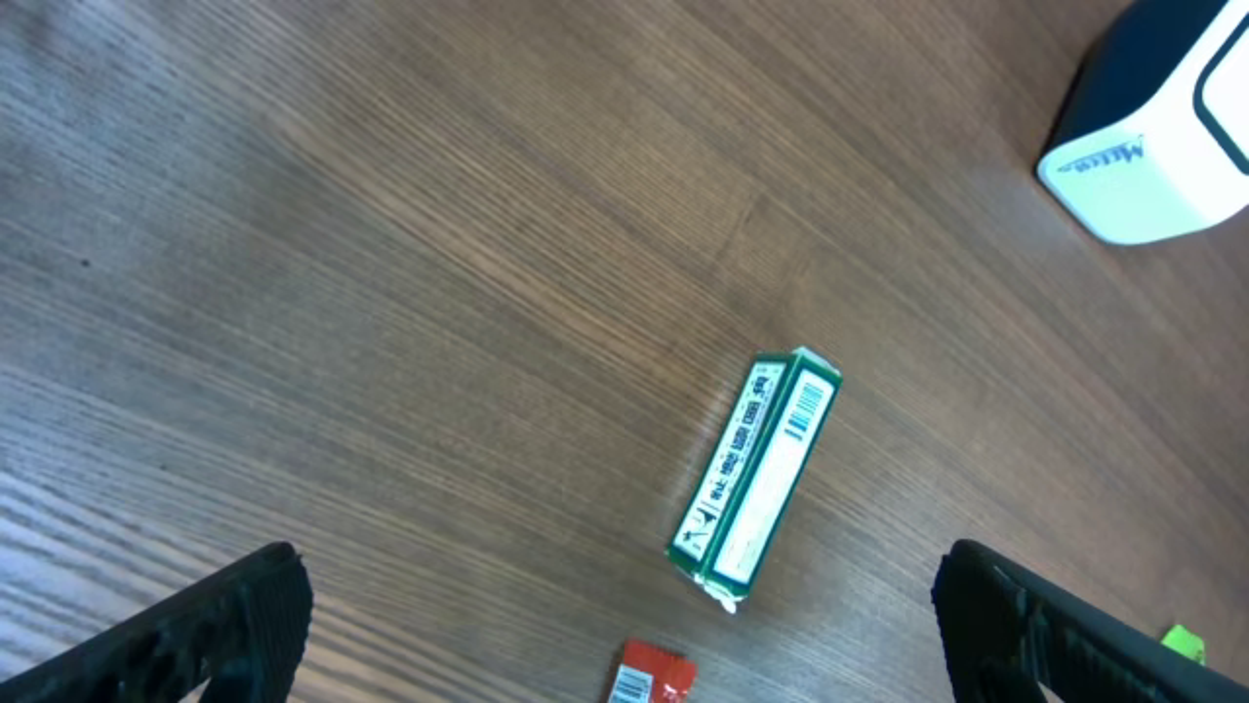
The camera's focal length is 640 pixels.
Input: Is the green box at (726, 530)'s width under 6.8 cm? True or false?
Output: true
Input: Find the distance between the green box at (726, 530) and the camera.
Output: 23.6 cm
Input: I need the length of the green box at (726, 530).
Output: 9.9 cm
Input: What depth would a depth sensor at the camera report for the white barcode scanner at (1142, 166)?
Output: 30.8 cm
